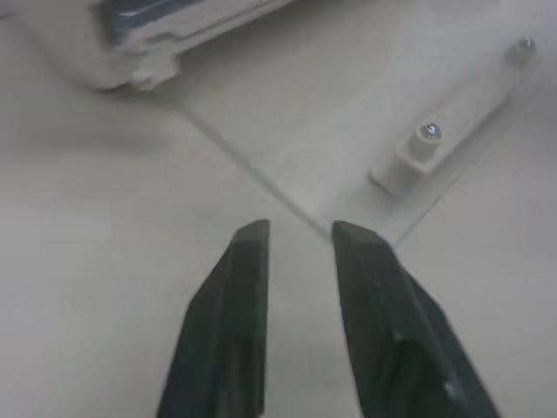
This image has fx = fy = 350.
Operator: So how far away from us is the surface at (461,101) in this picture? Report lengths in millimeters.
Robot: 206 mm
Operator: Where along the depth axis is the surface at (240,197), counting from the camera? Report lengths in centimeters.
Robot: 18.5 cm
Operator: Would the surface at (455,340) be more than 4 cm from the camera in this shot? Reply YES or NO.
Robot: YES
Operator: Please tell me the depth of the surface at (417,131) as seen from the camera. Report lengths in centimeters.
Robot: 17.4 cm
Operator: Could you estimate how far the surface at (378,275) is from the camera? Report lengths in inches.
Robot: 2.7 in
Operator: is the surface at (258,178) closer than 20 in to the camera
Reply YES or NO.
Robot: YES
